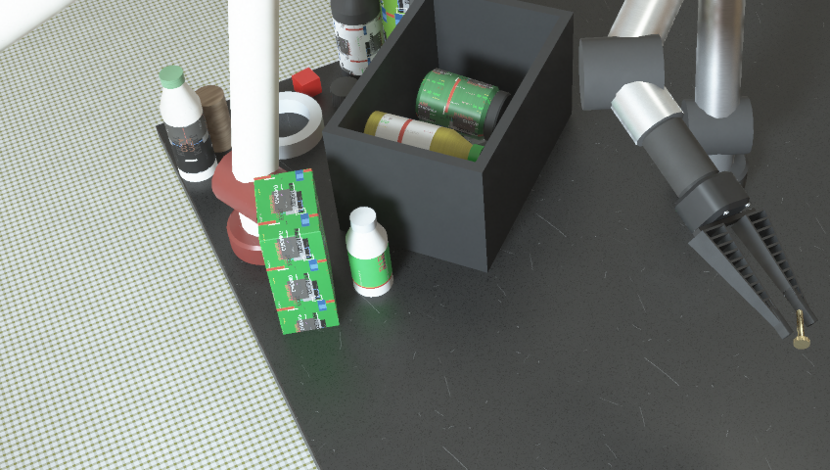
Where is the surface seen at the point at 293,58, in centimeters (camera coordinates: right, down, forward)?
(-27.9, -40.4, 285.1)

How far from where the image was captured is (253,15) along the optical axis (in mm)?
1323

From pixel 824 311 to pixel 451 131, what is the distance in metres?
0.475

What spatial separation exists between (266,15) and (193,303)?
1145 mm

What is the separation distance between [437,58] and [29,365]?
1086mm

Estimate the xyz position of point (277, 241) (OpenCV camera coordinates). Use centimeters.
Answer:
(-14.8, 0.7, 134.3)

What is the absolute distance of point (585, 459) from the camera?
51.80 inches

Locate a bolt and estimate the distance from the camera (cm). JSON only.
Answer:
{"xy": [801, 339], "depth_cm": 110.7}

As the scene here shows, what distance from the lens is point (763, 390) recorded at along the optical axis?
4.450 feet

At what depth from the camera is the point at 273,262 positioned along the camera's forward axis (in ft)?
4.484

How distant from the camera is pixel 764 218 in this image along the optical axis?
1171 millimetres

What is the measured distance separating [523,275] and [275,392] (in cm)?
85.8

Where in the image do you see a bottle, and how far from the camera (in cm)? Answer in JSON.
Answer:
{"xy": [368, 254], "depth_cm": 143.1}

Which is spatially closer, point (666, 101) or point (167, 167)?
point (666, 101)

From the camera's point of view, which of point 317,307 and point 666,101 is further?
point 317,307

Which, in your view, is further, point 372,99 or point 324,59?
point 324,59

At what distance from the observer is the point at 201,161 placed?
1621mm

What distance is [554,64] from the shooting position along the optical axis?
153.1 cm

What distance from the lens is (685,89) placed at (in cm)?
169.0
